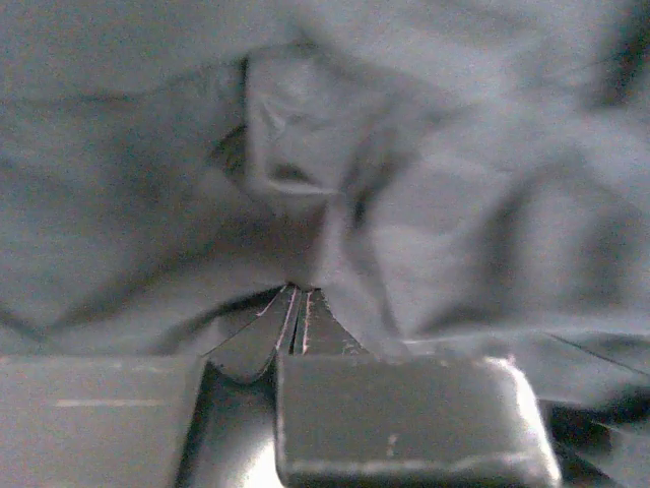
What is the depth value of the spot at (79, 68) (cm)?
14.2
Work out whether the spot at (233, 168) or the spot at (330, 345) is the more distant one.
spot at (233, 168)
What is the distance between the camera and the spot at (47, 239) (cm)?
16.6
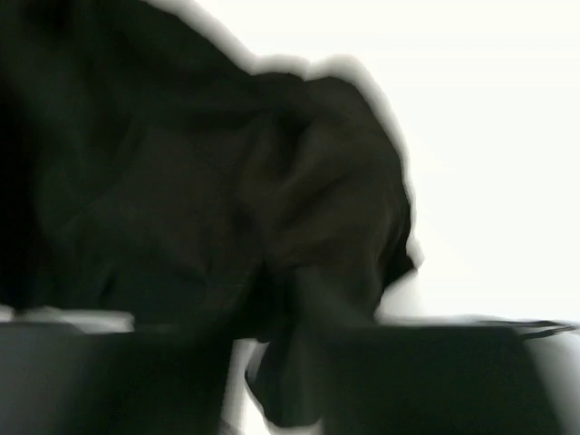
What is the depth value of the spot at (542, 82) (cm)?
34.9
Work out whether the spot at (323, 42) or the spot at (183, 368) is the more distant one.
spot at (323, 42)
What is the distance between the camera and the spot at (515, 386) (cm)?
3.0
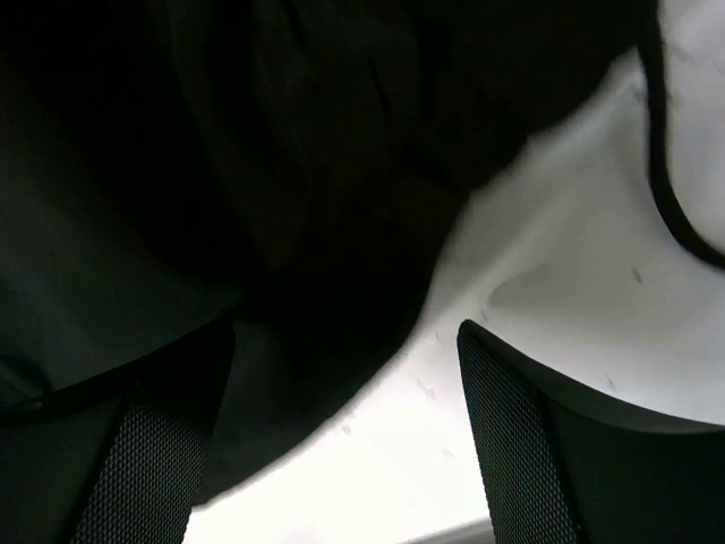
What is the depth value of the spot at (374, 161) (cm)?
12.4
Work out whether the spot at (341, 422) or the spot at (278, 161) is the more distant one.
spot at (341, 422)
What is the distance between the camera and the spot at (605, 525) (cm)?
6.4
